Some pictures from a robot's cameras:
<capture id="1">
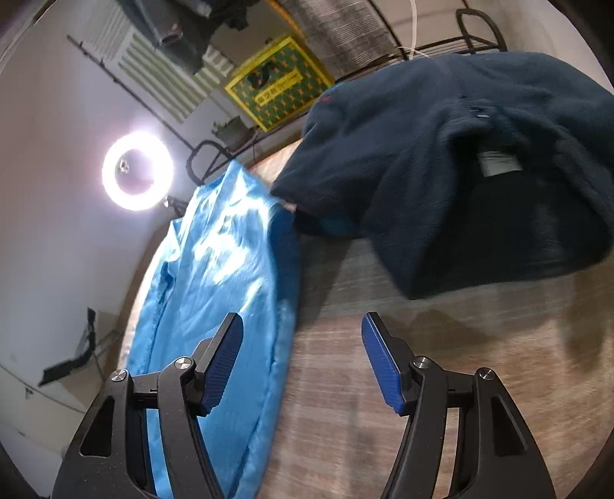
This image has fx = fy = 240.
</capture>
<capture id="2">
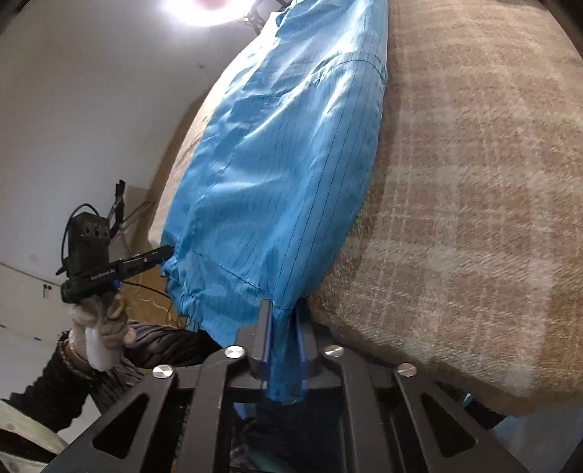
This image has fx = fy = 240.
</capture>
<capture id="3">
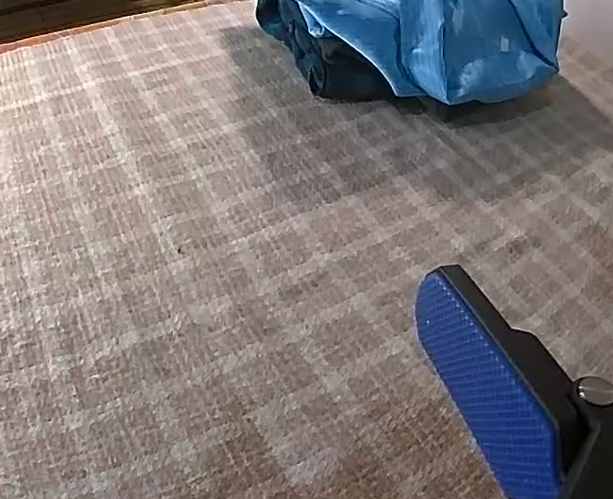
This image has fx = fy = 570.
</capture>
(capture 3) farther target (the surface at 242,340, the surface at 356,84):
the surface at 356,84
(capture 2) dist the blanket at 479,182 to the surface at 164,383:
149 mm
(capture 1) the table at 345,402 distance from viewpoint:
118 mm
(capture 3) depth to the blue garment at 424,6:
463 mm
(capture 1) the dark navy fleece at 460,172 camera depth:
93 mm
